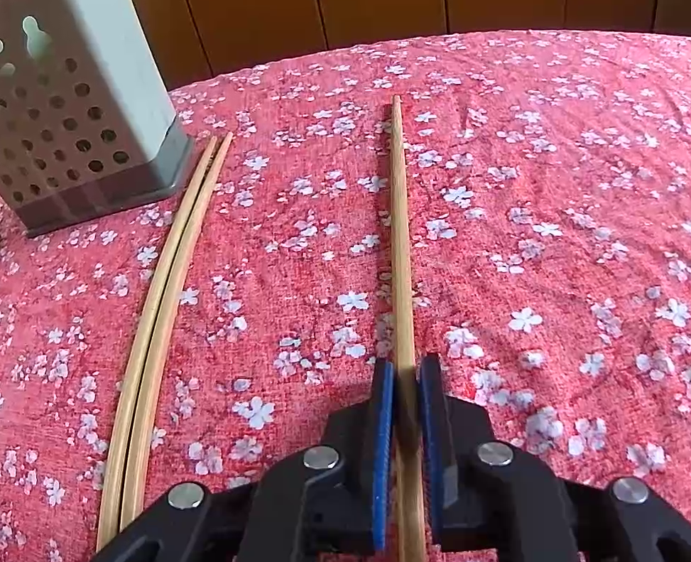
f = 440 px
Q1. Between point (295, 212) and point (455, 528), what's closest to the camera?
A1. point (455, 528)

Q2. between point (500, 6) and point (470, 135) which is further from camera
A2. point (500, 6)

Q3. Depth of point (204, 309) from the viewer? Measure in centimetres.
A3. 16.4

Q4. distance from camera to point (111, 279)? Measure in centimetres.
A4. 18.8

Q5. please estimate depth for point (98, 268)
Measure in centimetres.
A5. 19.8

